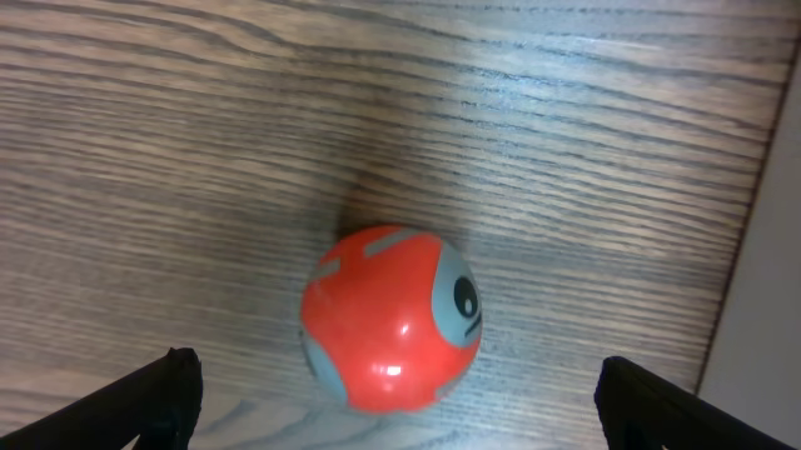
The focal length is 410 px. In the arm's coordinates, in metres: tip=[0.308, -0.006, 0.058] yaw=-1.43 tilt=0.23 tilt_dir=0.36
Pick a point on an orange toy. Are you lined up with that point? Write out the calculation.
Orange toy: pixel (391, 311)
Spot straight below the gripper: (401, 347)
Error right in the picture ≈ -0.003 m
Error up in the picture ≈ 0.008 m
Picture right, in the arm's axes = (cos(yaw), sin(yaw)) = (cos(-1.43), sin(-1.43)) = (0.140, -0.990)
Picture up, in the arm's axes = (-sin(yaw), cos(yaw)) = (0.990, 0.140)
Move = error right × picture right + error up × picture up = -0.003 × (0.140, -0.990) + 0.008 × (0.990, 0.140) = (0.007, 0.004) m
Target = tip + move = (0.308, -0.006) + (0.007, 0.004) = (0.315, -0.002) m
Length of the move = √(0.007² + 0.004²) = 0.008 m
Lined up (within 0.02 m)? 0.008 < 0.02, so yes
